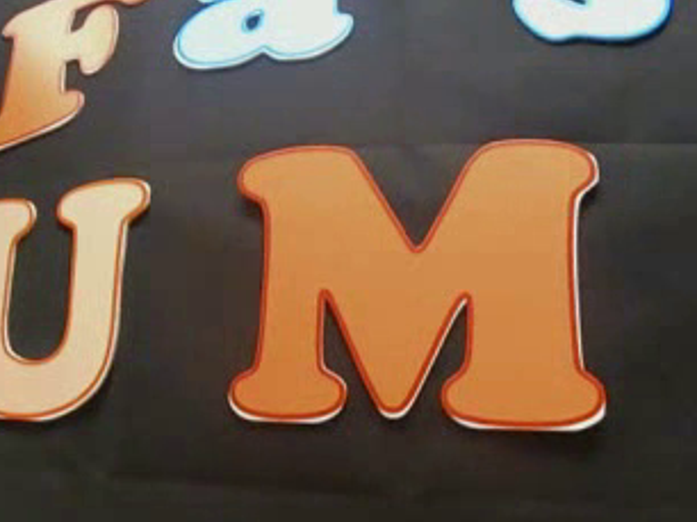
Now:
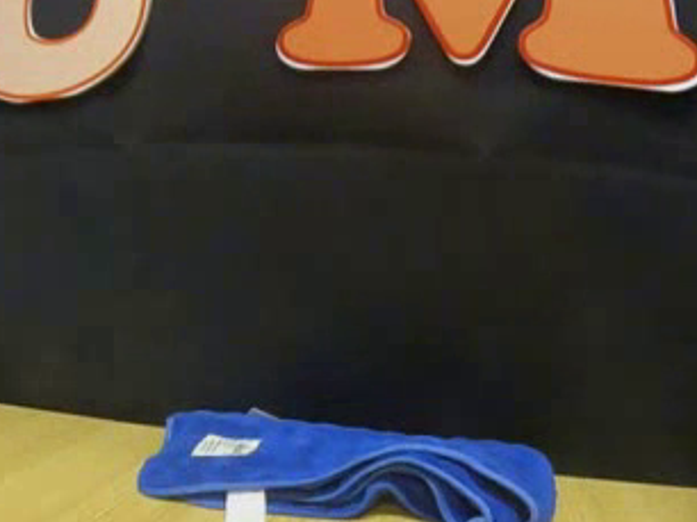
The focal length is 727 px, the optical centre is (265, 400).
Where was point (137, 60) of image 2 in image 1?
[104, 395]
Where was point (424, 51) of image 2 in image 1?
[358, 404]
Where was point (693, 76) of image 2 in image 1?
[595, 413]
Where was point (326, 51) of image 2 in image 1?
[273, 403]
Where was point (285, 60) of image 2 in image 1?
[237, 410]
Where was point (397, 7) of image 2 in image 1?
[335, 360]
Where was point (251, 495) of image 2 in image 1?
out of view
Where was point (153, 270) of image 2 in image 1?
out of view
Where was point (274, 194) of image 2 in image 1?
out of view
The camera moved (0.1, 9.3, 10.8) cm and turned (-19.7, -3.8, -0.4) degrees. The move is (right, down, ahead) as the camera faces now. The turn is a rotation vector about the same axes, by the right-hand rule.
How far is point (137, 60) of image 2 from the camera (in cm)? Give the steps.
Same point in image 1: (104, 395)
Lens distortion: too large to triangulate
Depth ≈ 61.1 cm
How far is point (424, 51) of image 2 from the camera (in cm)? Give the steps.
Same point in image 1: (358, 404)
Lens distortion: too large to triangulate
Depth ≈ 52.1 cm
